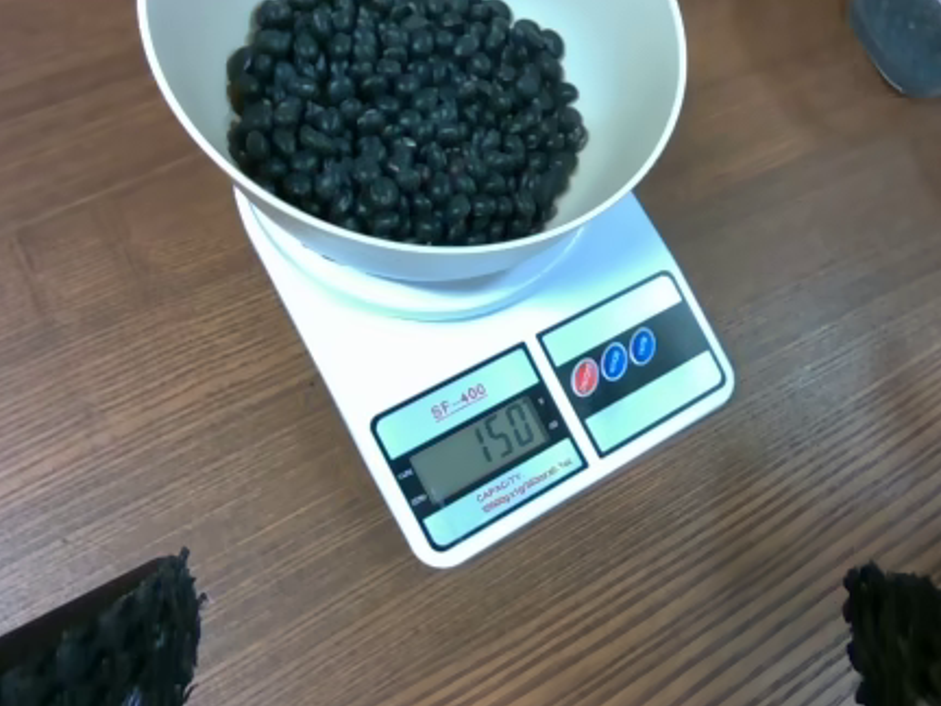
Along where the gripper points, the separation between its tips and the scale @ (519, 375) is 6.8 in.
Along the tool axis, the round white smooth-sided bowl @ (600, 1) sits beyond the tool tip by 9.0 in.
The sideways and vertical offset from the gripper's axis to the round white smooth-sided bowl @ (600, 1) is 0.9 in to the right and 2.9 in up.
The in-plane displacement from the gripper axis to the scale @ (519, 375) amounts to 0.3 in to the left and 2.3 in down.
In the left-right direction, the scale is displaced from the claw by 0.3 in to the left.
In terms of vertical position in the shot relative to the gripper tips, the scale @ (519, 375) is further up.
